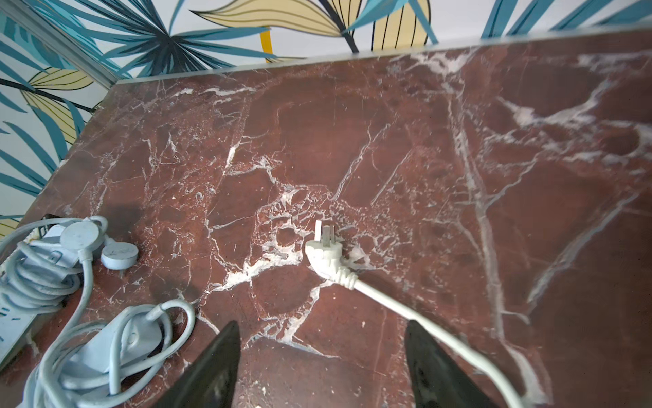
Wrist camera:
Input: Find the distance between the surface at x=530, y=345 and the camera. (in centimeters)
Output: ~16.1 centimeters
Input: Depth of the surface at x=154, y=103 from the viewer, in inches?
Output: ~18.1 inches
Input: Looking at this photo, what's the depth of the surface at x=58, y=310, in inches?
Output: ~12.5 inches
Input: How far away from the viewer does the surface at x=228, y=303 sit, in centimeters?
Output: ~24.5 centimeters
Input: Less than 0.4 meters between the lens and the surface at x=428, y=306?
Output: yep
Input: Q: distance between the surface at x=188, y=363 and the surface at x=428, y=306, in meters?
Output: ~0.241 meters
